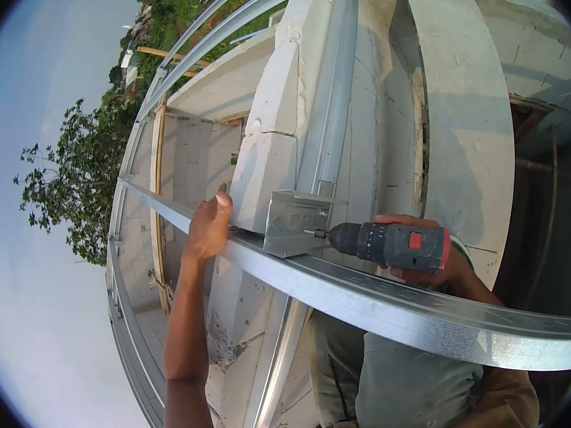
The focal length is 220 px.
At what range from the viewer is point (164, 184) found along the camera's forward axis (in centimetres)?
264.8

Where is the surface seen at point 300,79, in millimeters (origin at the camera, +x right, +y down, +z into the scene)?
(26, -236, 332)

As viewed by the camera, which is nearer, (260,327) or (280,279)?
(280,279)

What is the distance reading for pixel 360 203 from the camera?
573mm

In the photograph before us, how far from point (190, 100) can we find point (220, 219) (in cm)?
228.4

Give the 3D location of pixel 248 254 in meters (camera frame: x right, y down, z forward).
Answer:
(-0.047, 0.052, 0.276)

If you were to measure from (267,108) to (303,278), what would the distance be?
26.8cm

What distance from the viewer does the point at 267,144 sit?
313 millimetres

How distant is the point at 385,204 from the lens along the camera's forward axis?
738 millimetres

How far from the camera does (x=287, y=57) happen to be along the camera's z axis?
0.320 meters

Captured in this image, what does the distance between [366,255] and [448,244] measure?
9.9 centimetres

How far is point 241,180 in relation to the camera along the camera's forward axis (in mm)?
340

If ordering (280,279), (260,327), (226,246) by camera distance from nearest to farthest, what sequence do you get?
(280,279) → (226,246) → (260,327)

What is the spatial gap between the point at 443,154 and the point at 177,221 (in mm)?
657

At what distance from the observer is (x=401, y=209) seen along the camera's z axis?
3.253 feet

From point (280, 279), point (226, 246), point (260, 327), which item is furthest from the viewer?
point (260, 327)

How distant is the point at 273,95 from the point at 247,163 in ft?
0.408

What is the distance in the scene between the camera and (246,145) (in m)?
0.346

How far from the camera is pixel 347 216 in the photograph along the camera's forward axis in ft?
1.716

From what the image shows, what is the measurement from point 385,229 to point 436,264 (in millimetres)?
75

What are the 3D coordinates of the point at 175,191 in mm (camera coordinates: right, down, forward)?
(-1539, -313, 2783)

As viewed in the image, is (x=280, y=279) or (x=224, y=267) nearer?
(x=280, y=279)
